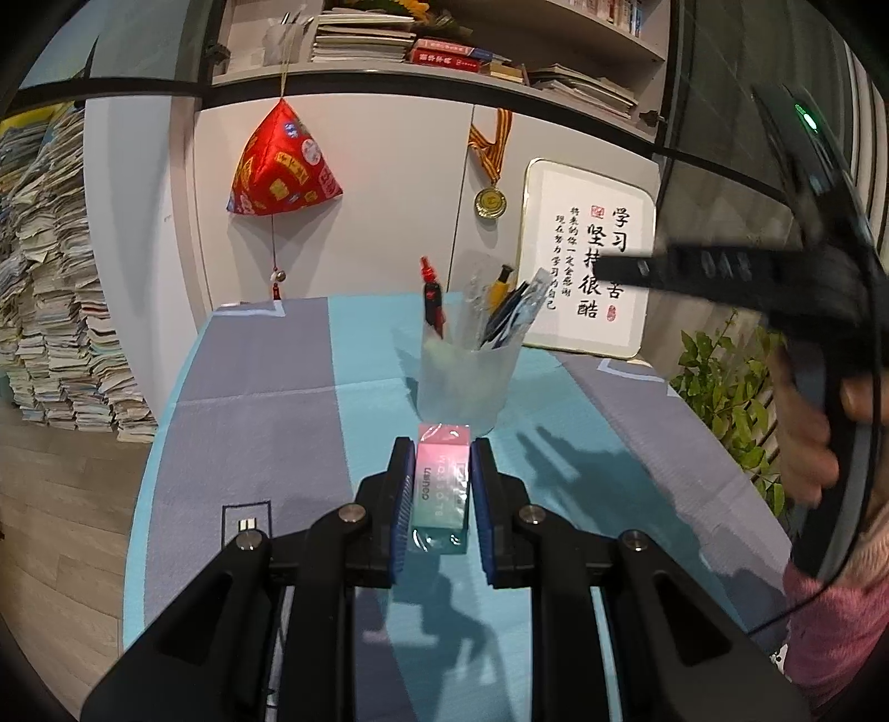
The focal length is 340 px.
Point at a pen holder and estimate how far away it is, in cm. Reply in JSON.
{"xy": [464, 384], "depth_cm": 24.1}
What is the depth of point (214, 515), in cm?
18.2
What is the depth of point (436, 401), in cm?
26.1
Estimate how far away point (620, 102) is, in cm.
62.1
